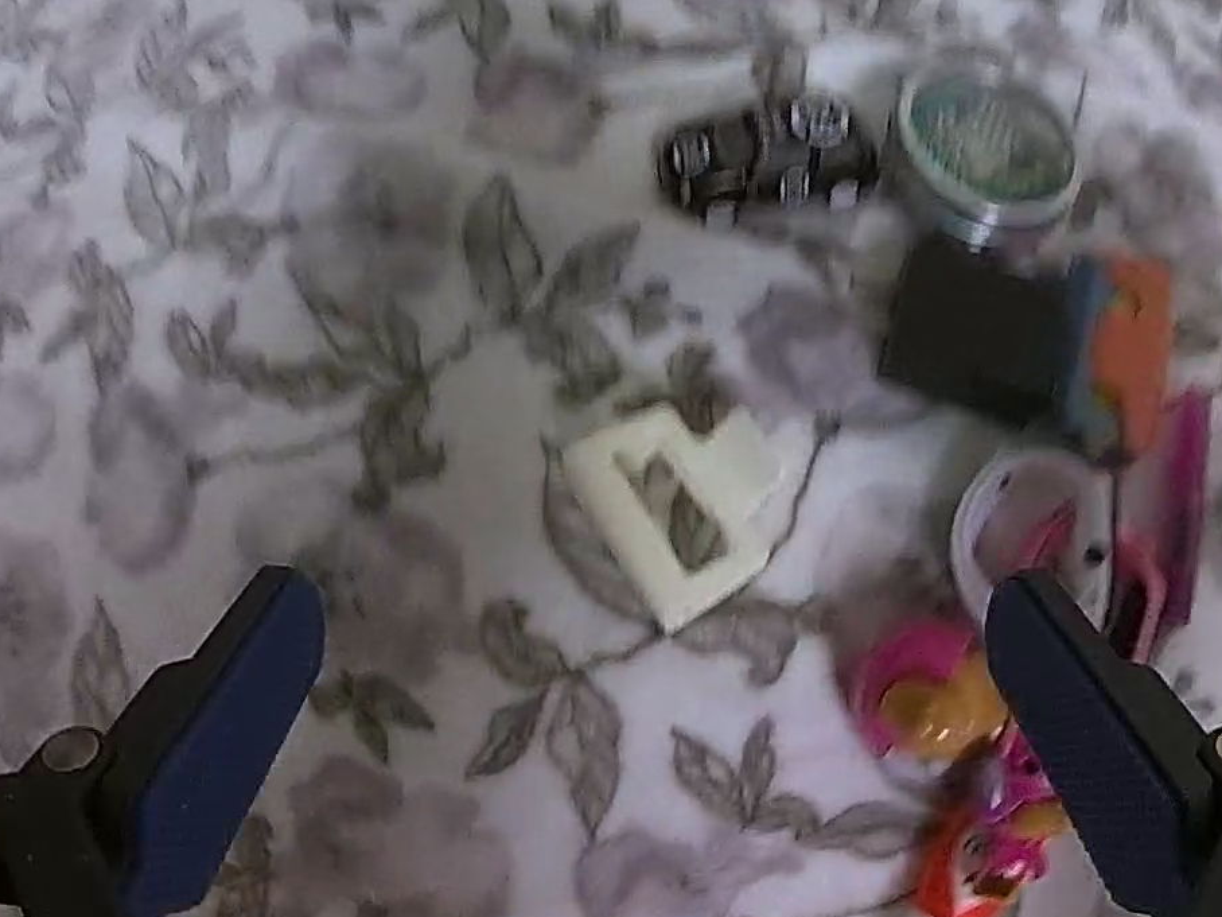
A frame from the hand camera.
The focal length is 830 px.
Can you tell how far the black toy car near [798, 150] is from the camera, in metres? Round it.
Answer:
Approx. 0.25 m.
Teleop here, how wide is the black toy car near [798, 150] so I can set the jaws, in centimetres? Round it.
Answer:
Approx. 3 cm.
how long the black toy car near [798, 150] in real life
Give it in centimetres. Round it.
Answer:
Approx. 7 cm.
